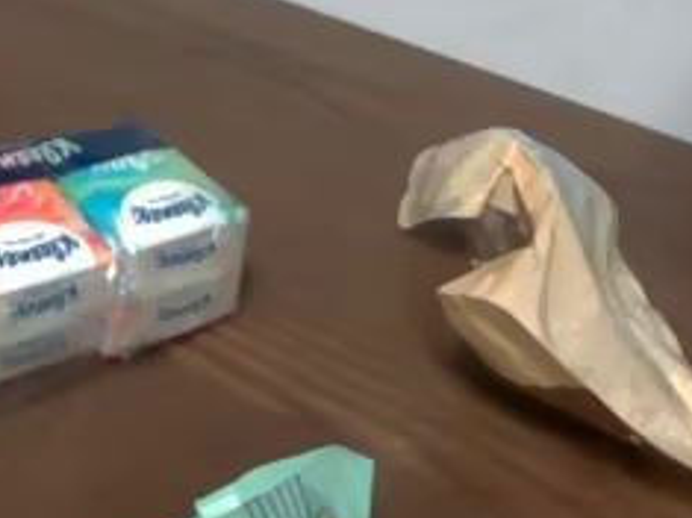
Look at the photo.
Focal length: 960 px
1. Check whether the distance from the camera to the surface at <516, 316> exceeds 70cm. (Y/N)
N.
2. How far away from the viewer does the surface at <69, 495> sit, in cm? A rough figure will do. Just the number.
30
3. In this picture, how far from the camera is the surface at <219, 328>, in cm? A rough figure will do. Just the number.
38
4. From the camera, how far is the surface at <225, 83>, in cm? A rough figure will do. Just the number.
54
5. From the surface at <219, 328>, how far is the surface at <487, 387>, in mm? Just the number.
107
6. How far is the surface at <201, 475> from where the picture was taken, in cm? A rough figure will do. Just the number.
32
